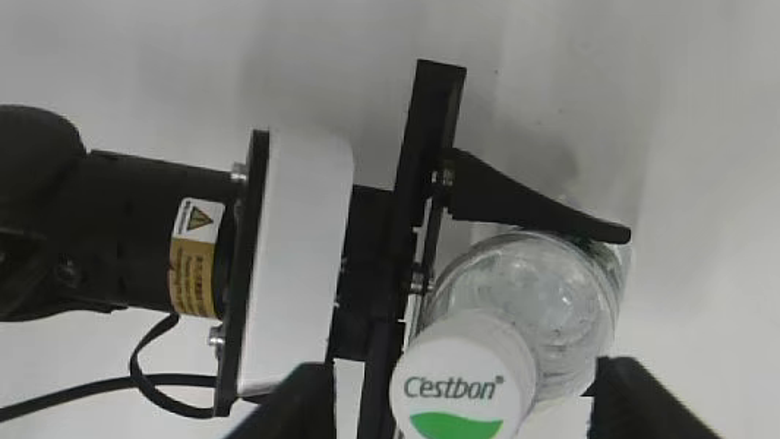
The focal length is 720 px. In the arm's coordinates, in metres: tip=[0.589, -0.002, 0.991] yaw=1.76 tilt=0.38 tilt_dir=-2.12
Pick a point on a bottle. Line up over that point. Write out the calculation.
Bottle: pixel (534, 296)
Spot straight below the gripper: (525, 329)
Gap right in the picture ≈ -0.008 m
Gap up in the picture ≈ -0.005 m (as if seen from straight overhead; perspective puts the point's pixel above the landing spot)
Picture right, in the arm's axes = (cos(yaw), sin(yaw)) = (cos(1.76), sin(1.76)) = (-0.188, 0.982)
Picture up, in the arm's axes = (-sin(yaw), cos(yaw)) = (-0.982, -0.188)
Move = gap right × picture right + gap up × picture up = -0.008 × (-0.188, 0.982) + (-0.005) × (-0.982, -0.188) = (0.006, -0.007) m
Target = tip + move = (0.589, -0.002) + (0.006, -0.007) = (0.595, -0.009) m
Length of the move = √(0.006² + (-0.007)²) = 0.009 m
Lined up before moving (within 0.02 m)? 0.009 < 0.02, so yes
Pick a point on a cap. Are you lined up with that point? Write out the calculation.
Cap: pixel (457, 406)
Spot straight below the gripper: (525, 329)
Gap right in the picture ≈ -0.013 m
Gap up in the picture ≈ -0.016 m
Picture right, in the arm's axes = (cos(yaw), sin(yaw)) = (cos(1.76), sin(1.76)) = (-0.188, 0.982)
Picture up, in the arm's axes = (-sin(yaw), cos(yaw)) = (-0.982, -0.188)
Move = gap right × picture right + gap up × picture up = -0.013 × (-0.188, 0.982) + (-0.016) × (-0.982, -0.188) = (0.018, -0.010) m
Target = tip + move = (0.589, -0.002) + (0.018, -0.010) = (0.607, -0.012) m
Length of the move = √(0.018² + (-0.010)²) = 0.021 m
Lined up (within 0.02 m)? 0.021 ≥ 0.02, so no
